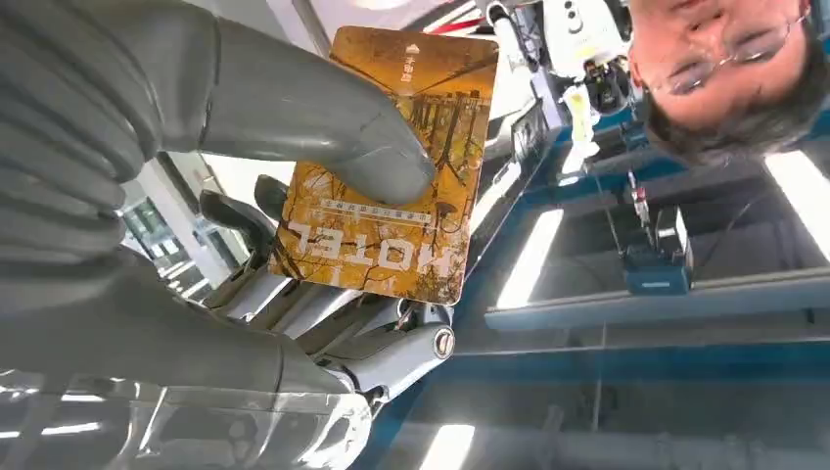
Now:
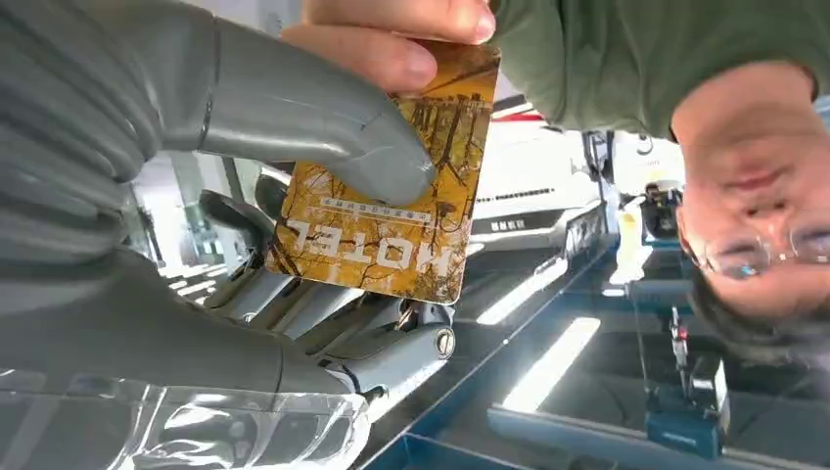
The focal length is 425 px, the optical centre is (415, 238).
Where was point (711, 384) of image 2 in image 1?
[673, 230]
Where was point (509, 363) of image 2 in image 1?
[491, 272]
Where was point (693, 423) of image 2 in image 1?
[664, 269]
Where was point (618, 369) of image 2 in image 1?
[589, 247]
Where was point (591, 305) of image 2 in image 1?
[551, 198]
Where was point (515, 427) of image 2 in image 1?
[513, 321]
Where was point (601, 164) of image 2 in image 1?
[536, 53]
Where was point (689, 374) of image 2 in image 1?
[654, 228]
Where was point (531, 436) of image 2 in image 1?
[529, 325]
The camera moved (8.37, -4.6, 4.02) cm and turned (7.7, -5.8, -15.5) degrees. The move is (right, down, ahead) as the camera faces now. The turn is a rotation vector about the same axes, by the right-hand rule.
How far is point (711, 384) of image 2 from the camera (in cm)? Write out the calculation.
Match in image 1: (673, 230)
Lens distortion: small
Corrected for the turn = (673, 230) rotated by (-7.7, 5.8, 15.5) degrees = (725, 370)
Shift in x = 725 - 711 = 14 px
Pixels from centre = 725 - 415 = 310 px
Depth = (focal length × move right - pixels from centre × move ahead) / shift = (425 × 8.37 - 310 × 4.02) / 14 = (3557.25 - 1246.2) / 14 = 2311.05 / 14 = 165.1 cm
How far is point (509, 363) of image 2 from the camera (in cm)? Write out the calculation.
Match in image 1: (491, 272)
Lens distortion: small
Corrected for the turn = (491, 272) rotated by (-7.7, 5.8, 15.5) degrees = (518, 357)
Shift in x = 518 - 509 = 9 px, too small to triangulate
Estimated depth ≈ 328.9 cm
